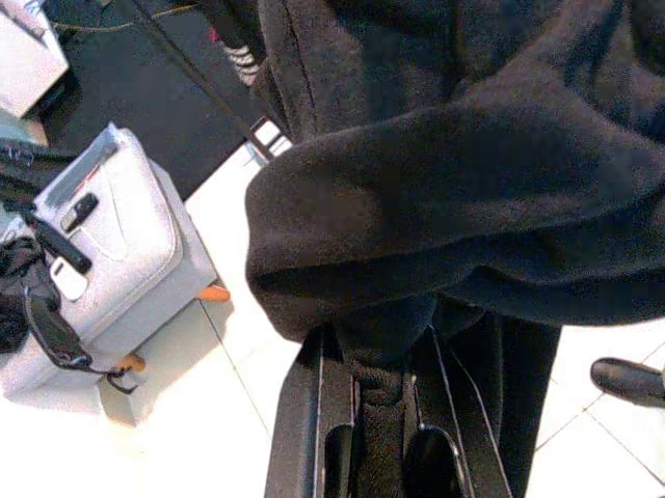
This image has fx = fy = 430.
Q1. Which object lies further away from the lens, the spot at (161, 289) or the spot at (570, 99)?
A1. The spot at (161, 289)

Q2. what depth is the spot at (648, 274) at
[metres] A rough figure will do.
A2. 0.08 meters

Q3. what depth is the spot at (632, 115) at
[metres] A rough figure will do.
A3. 0.06 meters

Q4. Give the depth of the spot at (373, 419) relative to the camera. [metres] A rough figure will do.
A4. 0.08 meters

